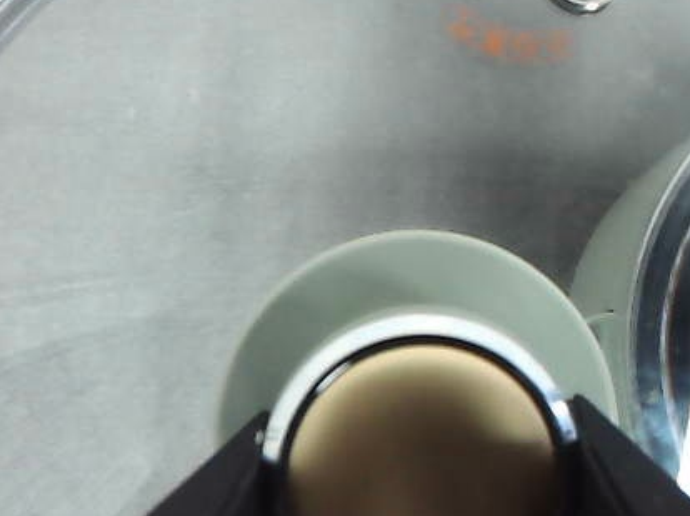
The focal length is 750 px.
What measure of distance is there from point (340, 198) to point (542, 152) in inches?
4.53

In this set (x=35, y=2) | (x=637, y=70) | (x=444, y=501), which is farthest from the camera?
(x=637, y=70)

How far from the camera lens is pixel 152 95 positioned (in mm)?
447

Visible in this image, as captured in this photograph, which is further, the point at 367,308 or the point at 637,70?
the point at 637,70

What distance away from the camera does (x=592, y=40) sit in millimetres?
417

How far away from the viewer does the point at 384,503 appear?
4.12 inches

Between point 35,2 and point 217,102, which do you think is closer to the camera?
point 35,2

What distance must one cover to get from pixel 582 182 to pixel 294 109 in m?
0.17

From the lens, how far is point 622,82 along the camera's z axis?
410 millimetres

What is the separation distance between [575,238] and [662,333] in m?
0.14

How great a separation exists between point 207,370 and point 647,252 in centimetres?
24.7

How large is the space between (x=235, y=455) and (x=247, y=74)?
1.188ft

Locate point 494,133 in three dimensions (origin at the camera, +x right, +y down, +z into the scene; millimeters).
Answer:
(83, -70, 415)

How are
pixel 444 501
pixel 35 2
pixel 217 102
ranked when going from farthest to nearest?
pixel 217 102 → pixel 35 2 → pixel 444 501

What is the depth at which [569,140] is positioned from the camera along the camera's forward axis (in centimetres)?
40.9

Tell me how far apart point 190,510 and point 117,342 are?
34.7 centimetres

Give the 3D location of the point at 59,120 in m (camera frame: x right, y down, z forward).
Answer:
(-0.160, -0.078, 0.452)

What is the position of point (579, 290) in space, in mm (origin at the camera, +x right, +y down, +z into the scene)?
(107, 15, 336)

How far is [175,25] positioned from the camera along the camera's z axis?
0.45 m

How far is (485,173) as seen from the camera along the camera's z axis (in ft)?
1.35

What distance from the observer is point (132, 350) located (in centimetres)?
42.3

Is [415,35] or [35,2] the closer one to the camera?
[35,2]

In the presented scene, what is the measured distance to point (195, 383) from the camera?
41.5 centimetres
